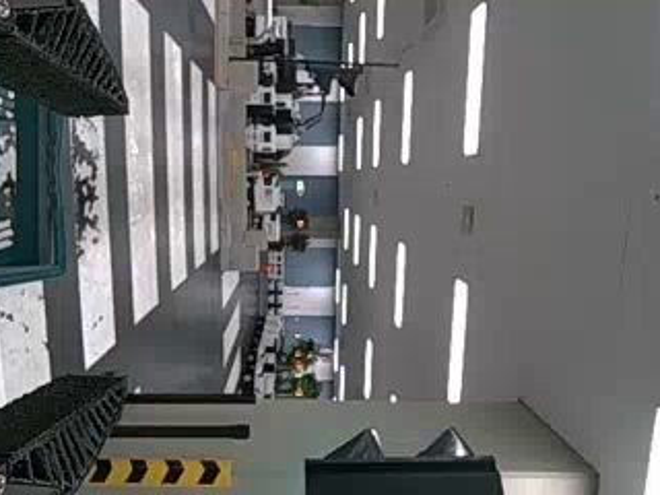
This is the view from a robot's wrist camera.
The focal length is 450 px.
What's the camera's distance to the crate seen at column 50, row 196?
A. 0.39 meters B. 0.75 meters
A
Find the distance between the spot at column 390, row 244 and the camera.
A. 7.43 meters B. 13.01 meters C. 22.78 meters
A
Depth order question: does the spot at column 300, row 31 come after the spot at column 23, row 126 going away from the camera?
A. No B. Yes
B
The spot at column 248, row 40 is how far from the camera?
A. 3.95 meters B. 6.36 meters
B
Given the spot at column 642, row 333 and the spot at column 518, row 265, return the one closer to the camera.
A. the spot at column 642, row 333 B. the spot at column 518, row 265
A
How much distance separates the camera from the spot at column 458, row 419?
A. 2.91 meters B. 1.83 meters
A
